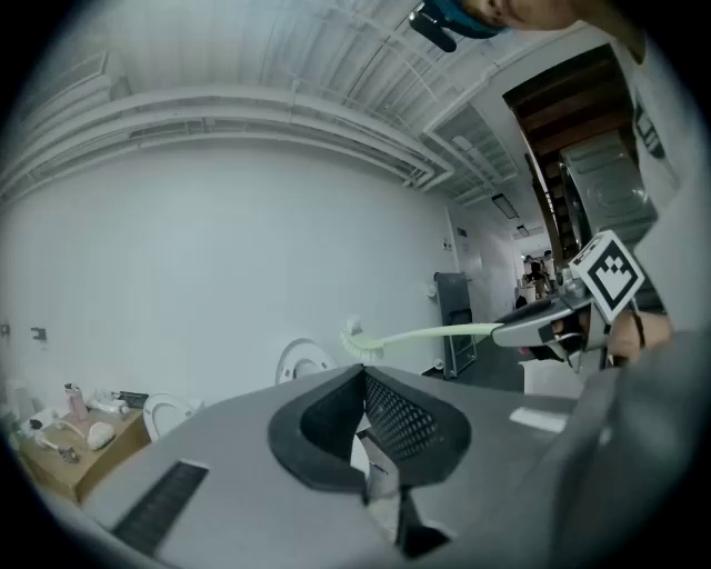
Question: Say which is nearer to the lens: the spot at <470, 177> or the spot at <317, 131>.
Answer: the spot at <317, 131>

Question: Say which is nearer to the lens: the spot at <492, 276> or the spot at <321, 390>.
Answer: the spot at <321, 390>

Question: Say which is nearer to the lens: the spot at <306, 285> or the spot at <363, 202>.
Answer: the spot at <306, 285>

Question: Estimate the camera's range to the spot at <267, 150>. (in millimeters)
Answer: about 1124 mm

